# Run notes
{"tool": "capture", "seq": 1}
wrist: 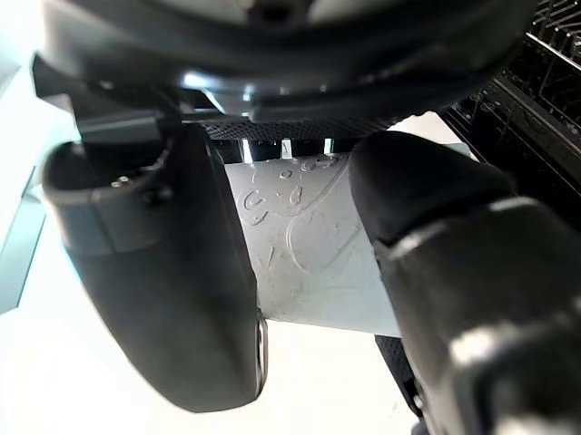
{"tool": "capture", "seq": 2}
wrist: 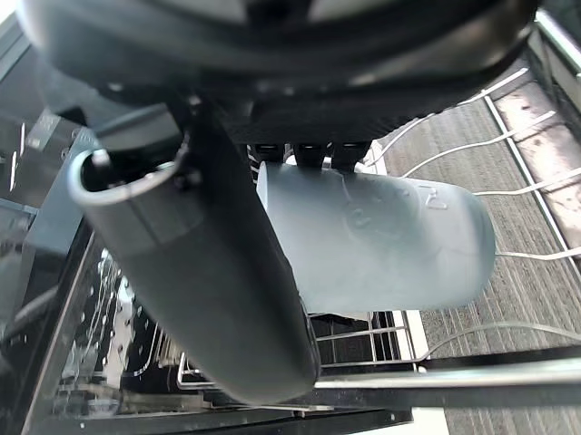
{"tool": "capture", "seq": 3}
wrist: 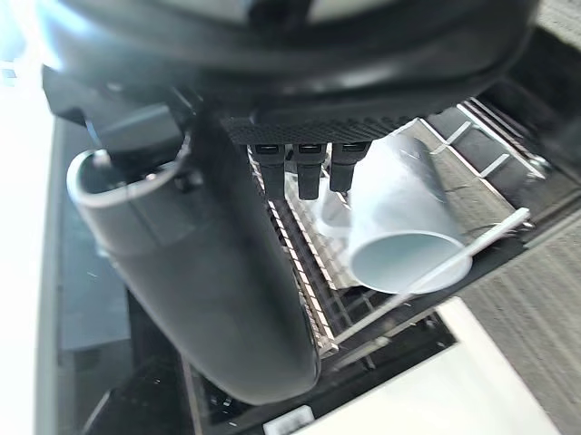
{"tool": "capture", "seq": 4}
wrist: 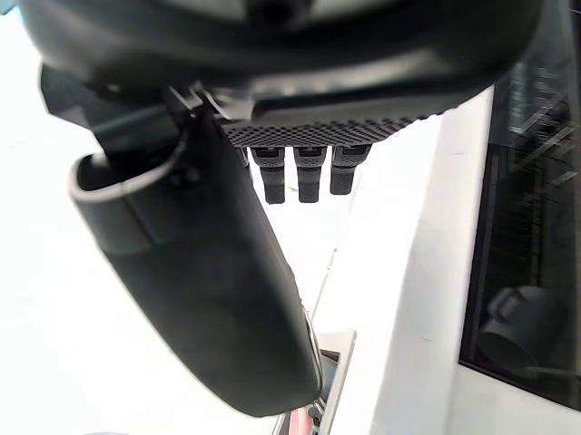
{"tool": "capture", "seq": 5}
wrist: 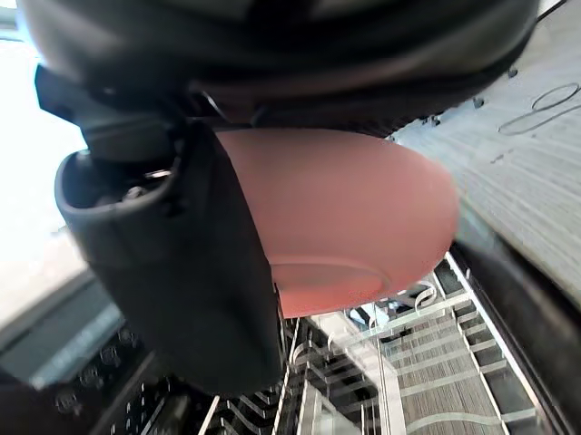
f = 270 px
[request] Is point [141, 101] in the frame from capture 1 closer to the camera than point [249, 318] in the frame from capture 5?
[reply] Yes
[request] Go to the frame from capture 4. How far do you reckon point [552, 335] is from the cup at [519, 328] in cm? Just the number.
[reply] 2.5
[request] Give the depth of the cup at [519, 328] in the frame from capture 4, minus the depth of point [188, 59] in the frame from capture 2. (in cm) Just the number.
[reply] 14.9
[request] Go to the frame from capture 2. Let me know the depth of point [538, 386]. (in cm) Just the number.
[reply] 10.5
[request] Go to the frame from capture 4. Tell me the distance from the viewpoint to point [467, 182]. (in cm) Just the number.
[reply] 19.1
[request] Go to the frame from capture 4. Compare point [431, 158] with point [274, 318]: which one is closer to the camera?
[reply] point [274, 318]
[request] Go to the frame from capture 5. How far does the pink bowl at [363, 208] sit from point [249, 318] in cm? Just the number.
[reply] 5.1
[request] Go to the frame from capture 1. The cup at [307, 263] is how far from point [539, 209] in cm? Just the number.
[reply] 6.2
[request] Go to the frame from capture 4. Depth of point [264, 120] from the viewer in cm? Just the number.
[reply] 6.0
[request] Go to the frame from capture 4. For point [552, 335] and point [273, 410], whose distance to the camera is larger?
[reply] point [552, 335]
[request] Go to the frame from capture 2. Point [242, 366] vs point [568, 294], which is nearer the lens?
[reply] point [242, 366]
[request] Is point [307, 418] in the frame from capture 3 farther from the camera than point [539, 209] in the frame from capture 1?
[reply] Yes
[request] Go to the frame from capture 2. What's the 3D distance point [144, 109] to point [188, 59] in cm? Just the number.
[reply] 1.2
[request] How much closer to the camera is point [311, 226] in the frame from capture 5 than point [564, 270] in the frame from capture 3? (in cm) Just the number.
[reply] 38.3
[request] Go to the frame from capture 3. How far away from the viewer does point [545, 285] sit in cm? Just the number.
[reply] 49.2
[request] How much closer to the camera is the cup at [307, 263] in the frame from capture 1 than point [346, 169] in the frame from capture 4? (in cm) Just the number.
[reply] 4.9
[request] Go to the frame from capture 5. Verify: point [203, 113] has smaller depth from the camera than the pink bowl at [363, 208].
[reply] Yes
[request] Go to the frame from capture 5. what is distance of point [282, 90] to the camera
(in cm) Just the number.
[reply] 5.9
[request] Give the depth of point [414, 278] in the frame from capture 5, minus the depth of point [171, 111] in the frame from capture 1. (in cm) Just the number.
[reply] 7.1
